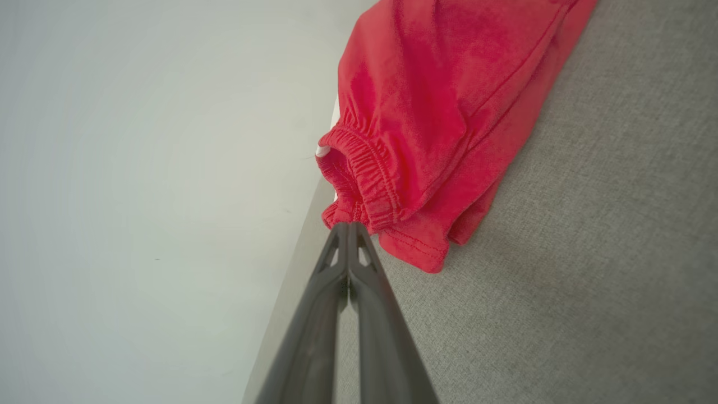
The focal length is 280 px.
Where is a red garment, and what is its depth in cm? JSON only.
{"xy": [452, 62], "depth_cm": 17.1}
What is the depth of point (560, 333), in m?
0.17
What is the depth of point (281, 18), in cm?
44.4
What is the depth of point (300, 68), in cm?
48.6
